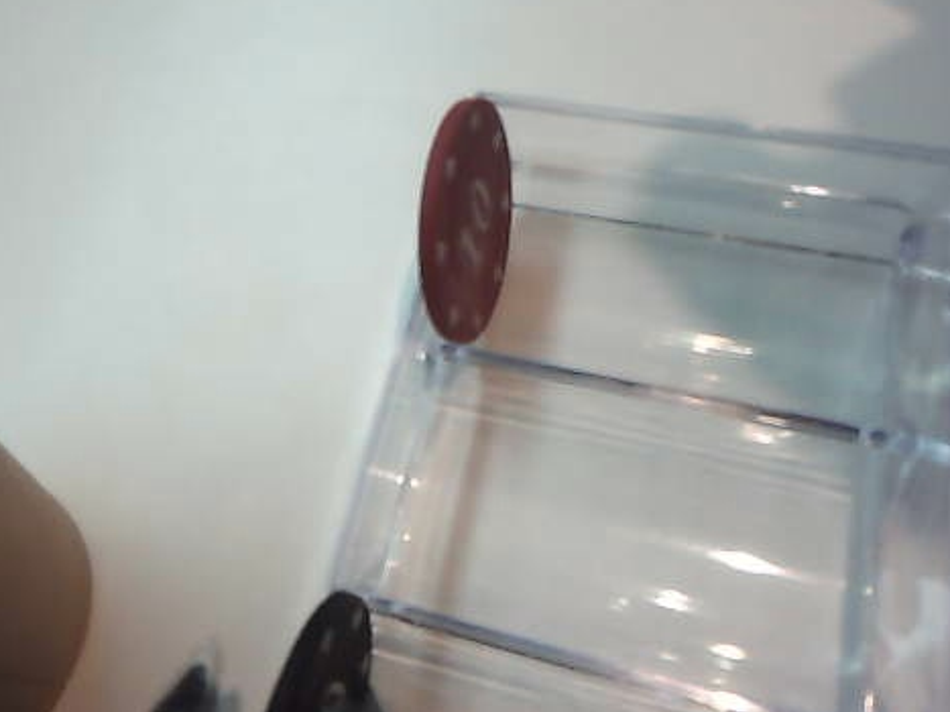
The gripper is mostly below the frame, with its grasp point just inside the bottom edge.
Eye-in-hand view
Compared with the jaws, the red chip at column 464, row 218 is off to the right.
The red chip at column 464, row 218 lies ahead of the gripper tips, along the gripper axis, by 6.6cm.
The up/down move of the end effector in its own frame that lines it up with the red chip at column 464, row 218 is 2.7cm up.
